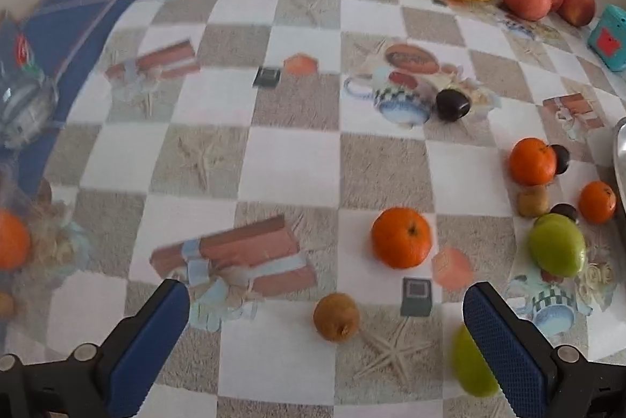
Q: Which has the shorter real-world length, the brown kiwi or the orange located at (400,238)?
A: brown kiwi
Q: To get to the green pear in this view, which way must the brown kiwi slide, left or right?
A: right
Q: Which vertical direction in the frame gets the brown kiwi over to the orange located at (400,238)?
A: up
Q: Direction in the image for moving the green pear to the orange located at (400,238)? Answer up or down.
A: up
